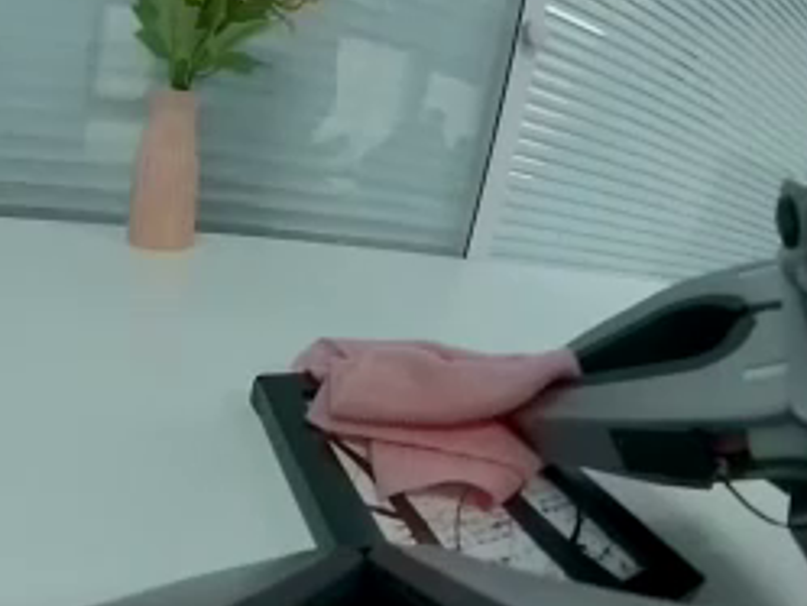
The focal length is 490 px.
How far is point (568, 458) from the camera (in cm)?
15.9
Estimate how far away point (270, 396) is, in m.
0.20
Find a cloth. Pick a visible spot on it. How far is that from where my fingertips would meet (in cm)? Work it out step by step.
Where the fingertips would meet: at (377, 516), depth ≈ 11.0 cm
Cloth: at (426, 409), depth ≈ 17.1 cm
Ahead = object depth - fingertip depth = 17.1 - 11.0 = 6.1 cm
Right of the fingertips ≈ 2.1 cm
Down from the fingertips ≈ -1.1 cm
Distance = sqrt(ahead^2 + right^2 + down^2) = sqrt(6.1^2 + 2.1^2 + (-1.1)^2) = 6.5 cm
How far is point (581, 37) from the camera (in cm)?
52.8
